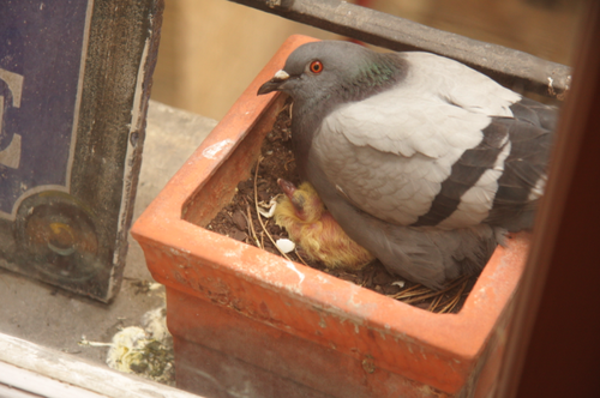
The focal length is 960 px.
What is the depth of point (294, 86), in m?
0.84
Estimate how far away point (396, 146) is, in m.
0.75
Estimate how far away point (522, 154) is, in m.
0.75
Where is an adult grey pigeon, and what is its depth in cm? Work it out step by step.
Pixel: (417, 154)
Endpoints: (277, 72), (532, 223)
Size in pixels = √((532 - 277)² + (223 - 72)²) = 296 px
Real size ≈ 24.0 cm
Depth = focal length · real size / size in pixels = 960 · 24.0 / 296 = 77.8 cm
